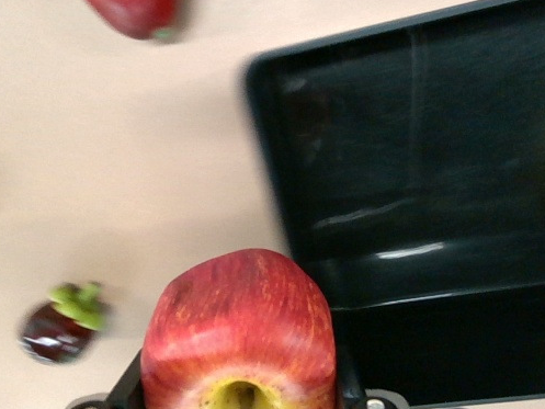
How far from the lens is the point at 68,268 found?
1.238 feet

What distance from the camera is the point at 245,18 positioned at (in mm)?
277

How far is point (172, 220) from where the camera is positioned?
34.8cm

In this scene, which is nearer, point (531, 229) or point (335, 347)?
point (335, 347)

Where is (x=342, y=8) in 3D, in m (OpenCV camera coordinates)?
(0.045, -0.125, 0.270)

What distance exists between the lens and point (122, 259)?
0.368 metres

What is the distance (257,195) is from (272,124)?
0.203ft

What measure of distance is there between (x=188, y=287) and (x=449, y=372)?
228mm

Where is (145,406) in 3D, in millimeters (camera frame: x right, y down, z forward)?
(-40, 64, 133)

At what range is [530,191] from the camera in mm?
311

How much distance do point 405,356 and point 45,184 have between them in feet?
1.020

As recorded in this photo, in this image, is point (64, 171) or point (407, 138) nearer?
point (407, 138)

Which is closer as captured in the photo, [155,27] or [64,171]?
[155,27]

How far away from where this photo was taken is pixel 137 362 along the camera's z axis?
14.2 cm

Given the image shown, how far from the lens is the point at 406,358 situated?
31.0 centimetres

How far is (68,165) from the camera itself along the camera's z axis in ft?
1.093

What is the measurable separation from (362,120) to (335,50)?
51 mm
